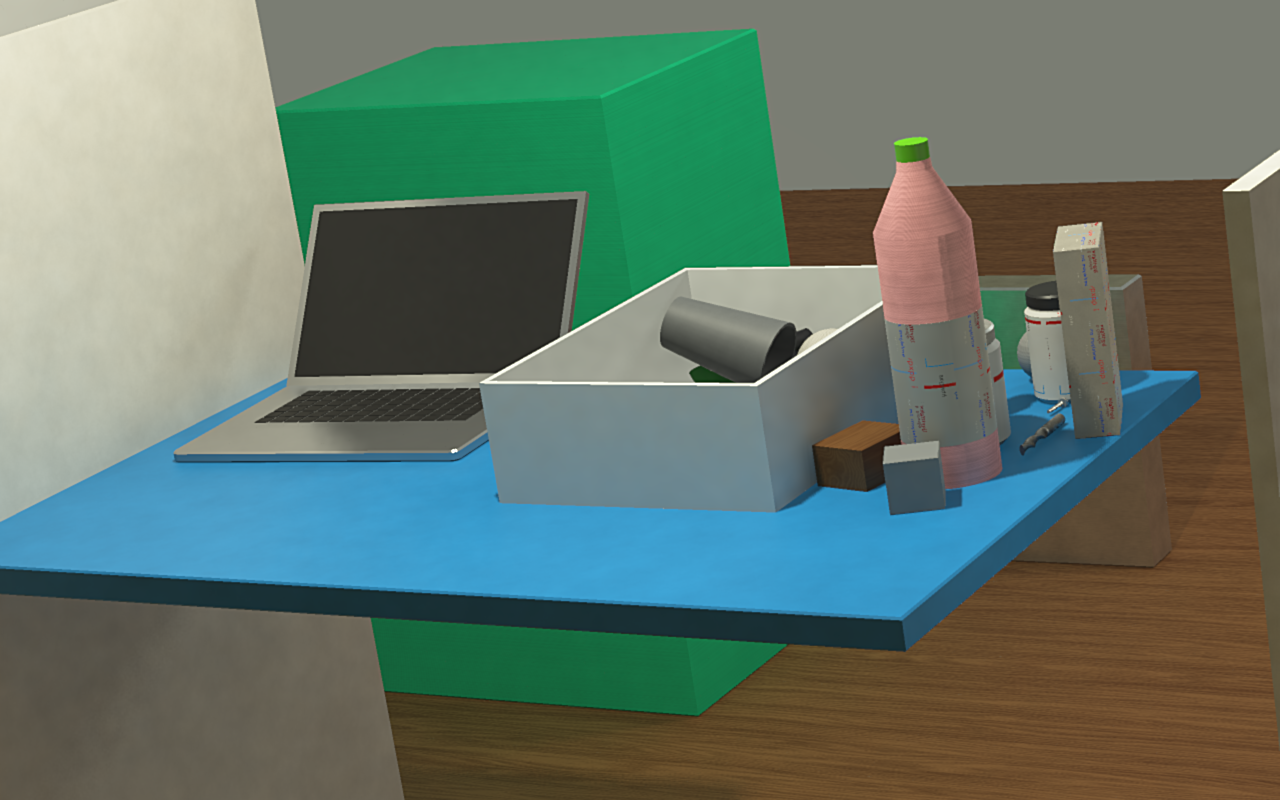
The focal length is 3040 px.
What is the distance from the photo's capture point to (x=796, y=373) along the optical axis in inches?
109.22

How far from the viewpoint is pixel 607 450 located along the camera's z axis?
2816mm

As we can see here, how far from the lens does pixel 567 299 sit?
3.276 m

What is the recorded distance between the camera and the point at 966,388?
2.710 metres

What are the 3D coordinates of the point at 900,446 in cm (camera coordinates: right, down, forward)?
(23.2, 4.1, 271.2)

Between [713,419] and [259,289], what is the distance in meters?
0.874

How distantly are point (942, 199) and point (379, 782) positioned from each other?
1.299m

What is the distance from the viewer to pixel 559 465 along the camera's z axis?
2850mm

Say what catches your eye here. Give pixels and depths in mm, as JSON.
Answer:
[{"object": "laptop", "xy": [410, 327], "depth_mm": 3357}]

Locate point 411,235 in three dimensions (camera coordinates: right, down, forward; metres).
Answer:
(-0.255, -0.184, 3.392)

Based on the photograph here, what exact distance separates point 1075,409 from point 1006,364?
217.8 cm

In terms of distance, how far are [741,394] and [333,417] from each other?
26.40 inches

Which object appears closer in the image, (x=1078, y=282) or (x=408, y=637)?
(x=1078, y=282)

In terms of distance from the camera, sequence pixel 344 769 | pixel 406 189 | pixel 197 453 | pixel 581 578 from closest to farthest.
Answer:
pixel 581 578 → pixel 197 453 → pixel 344 769 → pixel 406 189

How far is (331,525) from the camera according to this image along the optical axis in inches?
114.68

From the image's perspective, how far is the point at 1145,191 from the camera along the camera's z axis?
7.545 meters

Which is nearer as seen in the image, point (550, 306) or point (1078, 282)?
point (1078, 282)

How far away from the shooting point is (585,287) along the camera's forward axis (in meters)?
4.490
